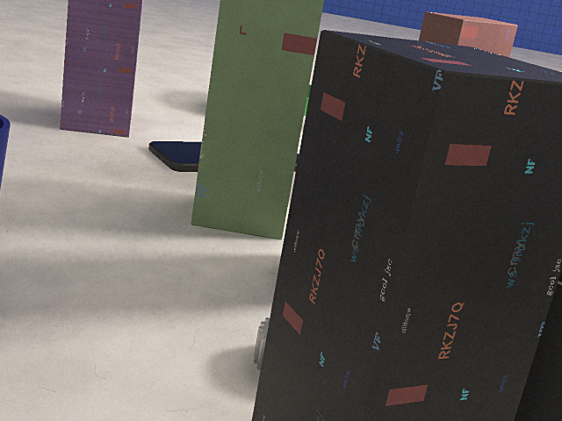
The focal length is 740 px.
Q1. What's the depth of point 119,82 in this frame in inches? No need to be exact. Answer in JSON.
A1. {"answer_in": 28}

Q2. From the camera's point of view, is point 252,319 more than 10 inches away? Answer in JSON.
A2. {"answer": true}

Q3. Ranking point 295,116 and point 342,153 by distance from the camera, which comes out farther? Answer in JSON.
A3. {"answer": "point 295,116"}

